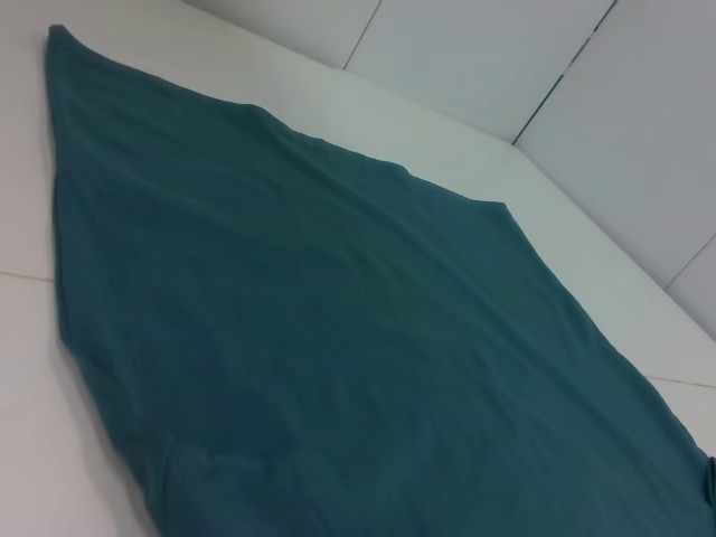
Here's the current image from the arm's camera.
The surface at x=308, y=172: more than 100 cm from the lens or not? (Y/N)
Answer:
N
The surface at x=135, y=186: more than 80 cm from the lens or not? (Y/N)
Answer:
N
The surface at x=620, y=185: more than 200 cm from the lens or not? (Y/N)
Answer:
N
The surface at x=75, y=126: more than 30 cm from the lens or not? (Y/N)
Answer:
Y
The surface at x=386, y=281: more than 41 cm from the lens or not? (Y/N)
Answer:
Y
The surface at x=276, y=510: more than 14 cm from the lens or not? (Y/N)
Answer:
Y
